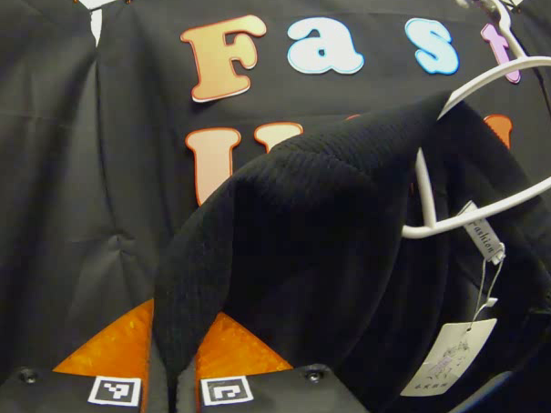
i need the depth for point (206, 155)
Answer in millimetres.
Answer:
766 mm
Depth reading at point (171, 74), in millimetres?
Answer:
784 mm
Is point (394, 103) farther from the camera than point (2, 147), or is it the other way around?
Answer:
point (394, 103)
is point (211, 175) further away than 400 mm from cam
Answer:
yes
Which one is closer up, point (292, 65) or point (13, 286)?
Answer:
point (13, 286)
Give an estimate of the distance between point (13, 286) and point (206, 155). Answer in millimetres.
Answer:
628 mm
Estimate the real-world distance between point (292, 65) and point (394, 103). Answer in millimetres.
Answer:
321 mm
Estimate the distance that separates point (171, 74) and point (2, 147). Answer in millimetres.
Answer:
578 mm
